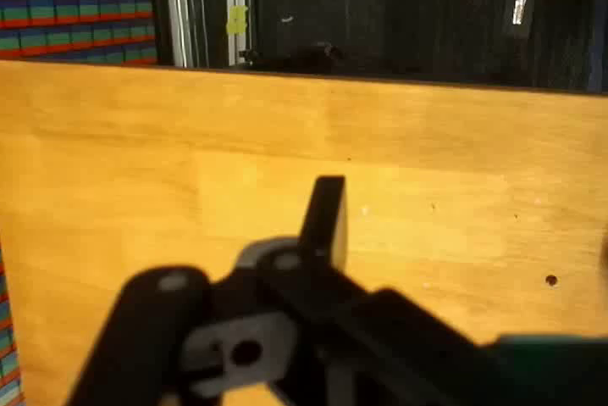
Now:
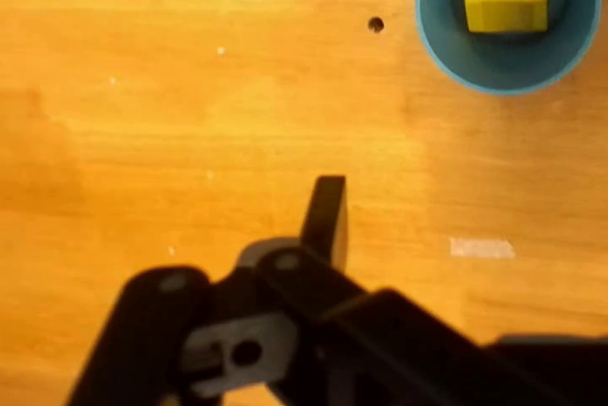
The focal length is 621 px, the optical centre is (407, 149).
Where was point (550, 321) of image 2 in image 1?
out of view
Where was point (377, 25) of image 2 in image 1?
[552, 281]
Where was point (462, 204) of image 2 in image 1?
out of view
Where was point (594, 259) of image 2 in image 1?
out of view
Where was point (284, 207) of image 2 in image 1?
hidden
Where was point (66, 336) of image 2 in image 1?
out of view
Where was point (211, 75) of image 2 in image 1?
hidden
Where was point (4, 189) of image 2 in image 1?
hidden
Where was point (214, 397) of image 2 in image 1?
on the gripper
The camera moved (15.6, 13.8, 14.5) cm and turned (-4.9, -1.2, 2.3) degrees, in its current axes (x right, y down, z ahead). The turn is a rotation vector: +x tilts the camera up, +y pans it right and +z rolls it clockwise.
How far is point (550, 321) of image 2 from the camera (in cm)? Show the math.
Match in image 1: out of view, so can't triangulate
Estimated depth ≈ 42.0 cm
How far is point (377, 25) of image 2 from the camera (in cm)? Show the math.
Match in image 1: (552, 281)
Lens distortion: small
Without the rotation = (552, 281) rotated by (4.9, 1.2, -2.3) degrees = (568, 221)
Disparity in y = 221 - 25 = 196 px
Pixels from centre = 221 - 149 = 72 px
Depth = (focal length · move down - pixels from centre · move ahead) / disparity = (621 · 13.8 - 72 · 14.5) / 196 = (8569.8 - 1044) / 196 = 7525.8 / 196 = 38.4 cm
